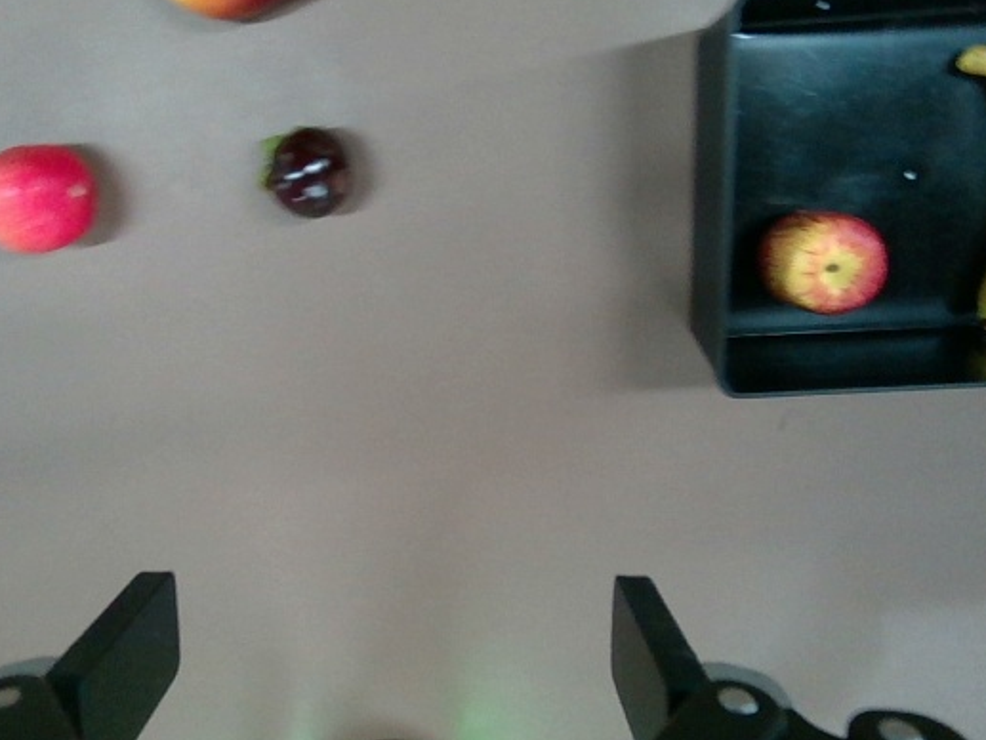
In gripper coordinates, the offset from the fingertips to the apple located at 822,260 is 0.256 metres to the right, 0.082 metres up and 0.318 metres forward.
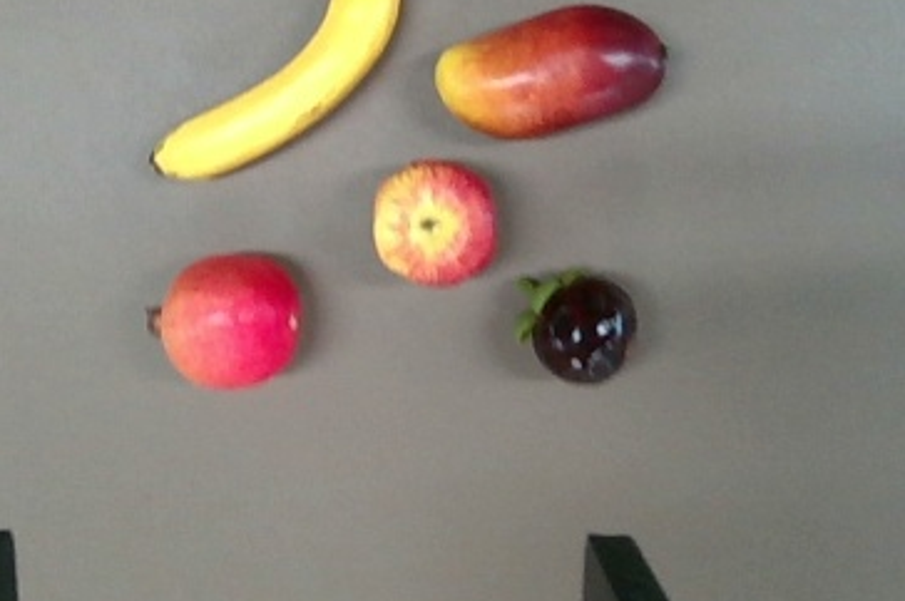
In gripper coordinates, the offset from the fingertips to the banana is 0.036 metres to the left, 0.091 metres up and 0.386 metres forward.
